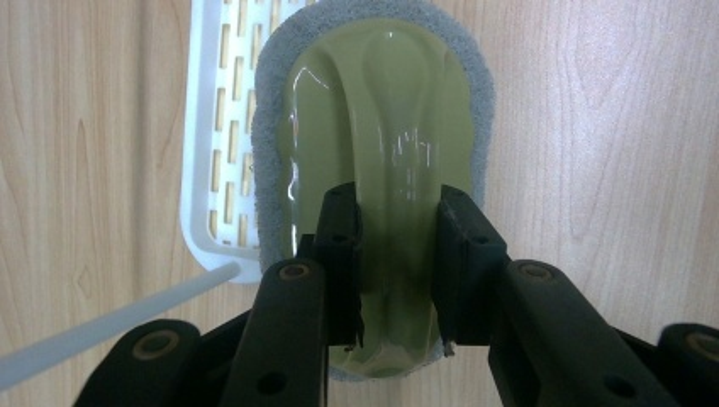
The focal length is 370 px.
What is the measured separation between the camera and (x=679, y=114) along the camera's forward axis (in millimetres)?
155

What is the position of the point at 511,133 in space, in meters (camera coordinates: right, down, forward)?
(0.071, -0.033, 0.171)

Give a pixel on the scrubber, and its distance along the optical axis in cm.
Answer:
(379,128), 9.2 cm

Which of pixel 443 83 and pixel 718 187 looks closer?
pixel 443 83

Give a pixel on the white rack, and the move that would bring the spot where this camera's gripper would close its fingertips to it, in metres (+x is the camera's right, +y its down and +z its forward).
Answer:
[211, 153], offset (-0.088, -0.034, 0.079)

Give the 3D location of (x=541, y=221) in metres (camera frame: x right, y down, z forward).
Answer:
(0.085, 0.008, 0.172)

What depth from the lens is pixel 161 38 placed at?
20.4cm

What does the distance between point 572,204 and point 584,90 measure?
51 mm

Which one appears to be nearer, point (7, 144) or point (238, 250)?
point (238, 250)

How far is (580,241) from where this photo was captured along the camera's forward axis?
16.8cm

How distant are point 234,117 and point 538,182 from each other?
0.500 feet

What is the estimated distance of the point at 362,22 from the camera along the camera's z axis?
3.89 inches

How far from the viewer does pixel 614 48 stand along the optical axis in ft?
0.518

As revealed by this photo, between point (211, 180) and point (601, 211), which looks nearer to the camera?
point (601, 211)

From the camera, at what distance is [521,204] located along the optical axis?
17.3 centimetres

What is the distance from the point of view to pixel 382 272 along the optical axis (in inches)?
3.73

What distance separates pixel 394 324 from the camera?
9.7 centimetres

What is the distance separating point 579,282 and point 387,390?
0.368ft

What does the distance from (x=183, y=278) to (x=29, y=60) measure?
16.6 cm

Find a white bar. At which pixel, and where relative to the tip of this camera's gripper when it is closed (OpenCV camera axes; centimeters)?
(109, 326), offset (-7.7, 2.6, -1.5)
